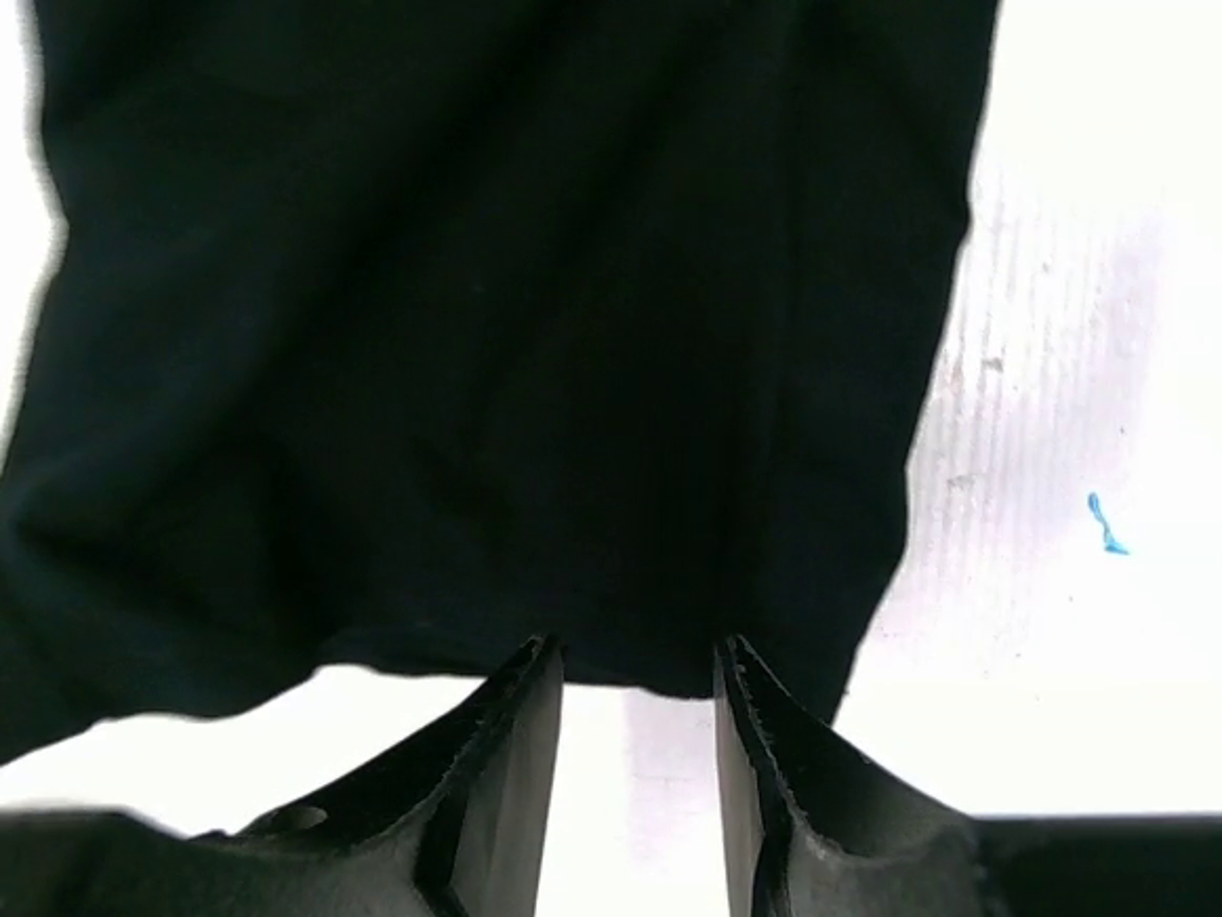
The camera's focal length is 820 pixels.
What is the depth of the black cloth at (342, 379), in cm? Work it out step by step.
Real span: about 16.3 cm
Edge pixels: (24, 379), (928, 379)
Span in pixels = 928 - 24 = 904 px
Depth = focal length * real span / span in pixels = 820 * 16.3 / 904 = 14.8 cm
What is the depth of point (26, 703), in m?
0.147
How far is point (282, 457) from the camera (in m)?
0.156
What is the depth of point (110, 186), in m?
0.137
